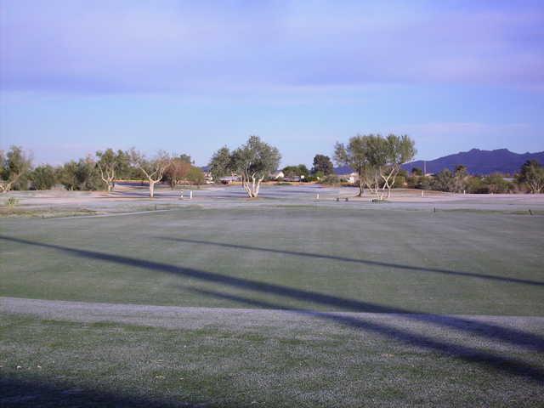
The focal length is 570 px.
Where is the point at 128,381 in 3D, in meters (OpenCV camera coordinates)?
(-1.38, 1.70, 5.49)

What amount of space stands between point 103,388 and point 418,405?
9.33 ft

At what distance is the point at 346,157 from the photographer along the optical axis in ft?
221

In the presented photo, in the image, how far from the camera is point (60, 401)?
4.93 m

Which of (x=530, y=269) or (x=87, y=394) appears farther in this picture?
(x=530, y=269)

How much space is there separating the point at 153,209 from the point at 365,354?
34.3 metres

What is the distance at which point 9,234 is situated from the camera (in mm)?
23016

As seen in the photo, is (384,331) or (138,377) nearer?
(138,377)

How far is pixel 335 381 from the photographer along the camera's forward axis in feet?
18.0

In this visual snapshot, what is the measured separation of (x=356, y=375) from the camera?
18.6 feet

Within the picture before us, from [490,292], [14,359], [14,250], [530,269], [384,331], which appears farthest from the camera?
[14,250]

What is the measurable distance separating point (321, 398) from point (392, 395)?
0.64 m

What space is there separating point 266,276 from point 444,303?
4.47 metres

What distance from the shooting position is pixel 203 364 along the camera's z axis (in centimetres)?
607

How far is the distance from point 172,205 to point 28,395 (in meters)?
39.9

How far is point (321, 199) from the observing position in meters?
60.5

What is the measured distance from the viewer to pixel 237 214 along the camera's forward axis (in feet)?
113

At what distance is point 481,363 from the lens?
6070 millimetres

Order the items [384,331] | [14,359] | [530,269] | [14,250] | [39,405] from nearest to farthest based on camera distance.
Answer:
1. [39,405]
2. [14,359]
3. [384,331]
4. [530,269]
5. [14,250]

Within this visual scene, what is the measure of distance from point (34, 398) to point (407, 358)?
3.79 meters

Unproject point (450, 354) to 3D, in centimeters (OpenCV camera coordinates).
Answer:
(200, 169, 641)

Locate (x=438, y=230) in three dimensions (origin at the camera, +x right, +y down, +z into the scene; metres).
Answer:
(7.03, 1.13, 24.17)

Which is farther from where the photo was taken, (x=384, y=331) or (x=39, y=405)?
(x=384, y=331)
